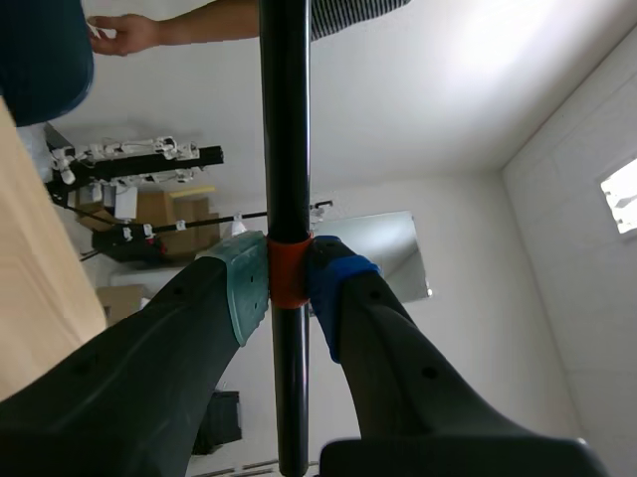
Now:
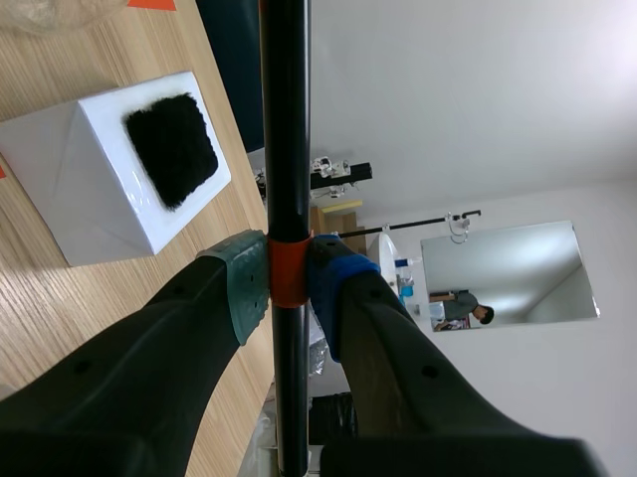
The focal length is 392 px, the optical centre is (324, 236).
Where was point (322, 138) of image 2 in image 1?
[165, 115]
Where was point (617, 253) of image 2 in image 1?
[445, 240]
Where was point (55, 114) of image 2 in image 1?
out of view
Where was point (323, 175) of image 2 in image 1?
[168, 157]
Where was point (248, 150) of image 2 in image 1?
[23, 124]
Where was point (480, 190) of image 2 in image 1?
[332, 179]
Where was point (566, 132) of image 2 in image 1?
[407, 130]
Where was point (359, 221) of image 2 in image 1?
[212, 208]
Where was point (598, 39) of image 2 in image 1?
[434, 47]
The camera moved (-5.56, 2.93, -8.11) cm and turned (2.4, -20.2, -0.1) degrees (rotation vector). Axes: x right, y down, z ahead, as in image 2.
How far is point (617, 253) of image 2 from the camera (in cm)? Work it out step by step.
Same point in image 1: (445, 240)
Lens distortion: small
Without the rotation = (445, 240) rotated by (-2.4, 20.2, 0.1) degrees = (624, 259)
Disparity in x = 624 - 617 = 7 px, too small to triangulate
Depth by eye: about 227.5 cm
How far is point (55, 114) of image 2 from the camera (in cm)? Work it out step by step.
Same point in image 1: out of view, so can't triangulate
Depth by eye: about 23.5 cm
